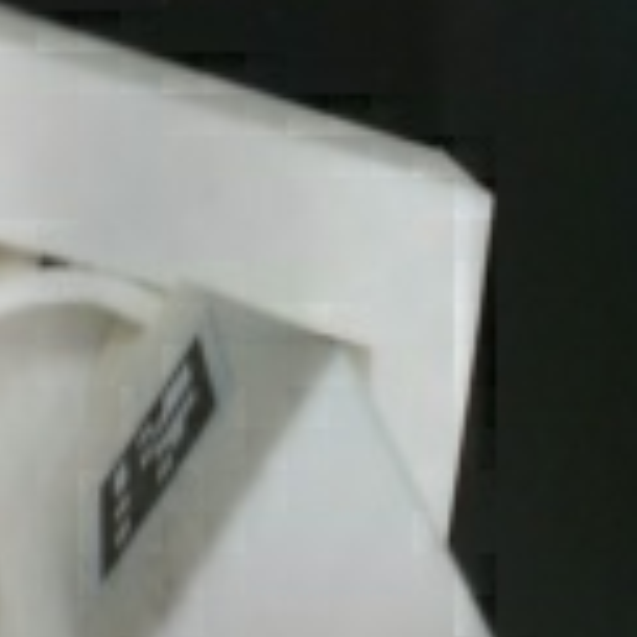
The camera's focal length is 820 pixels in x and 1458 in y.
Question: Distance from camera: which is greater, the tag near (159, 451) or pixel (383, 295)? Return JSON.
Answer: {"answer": "pixel (383, 295)"}

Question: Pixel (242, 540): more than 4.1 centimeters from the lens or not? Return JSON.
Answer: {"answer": true}

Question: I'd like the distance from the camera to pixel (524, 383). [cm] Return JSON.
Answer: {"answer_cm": 20.1}

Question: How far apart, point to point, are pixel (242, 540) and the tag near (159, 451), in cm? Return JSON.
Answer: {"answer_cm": 3.1}

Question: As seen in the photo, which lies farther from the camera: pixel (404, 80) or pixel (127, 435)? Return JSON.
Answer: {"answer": "pixel (404, 80)"}

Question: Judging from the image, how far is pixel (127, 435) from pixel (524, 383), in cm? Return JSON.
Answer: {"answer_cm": 10.6}

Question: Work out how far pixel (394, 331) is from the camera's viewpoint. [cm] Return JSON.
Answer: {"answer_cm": 16.2}

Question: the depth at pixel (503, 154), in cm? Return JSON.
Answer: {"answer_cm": 19.1}

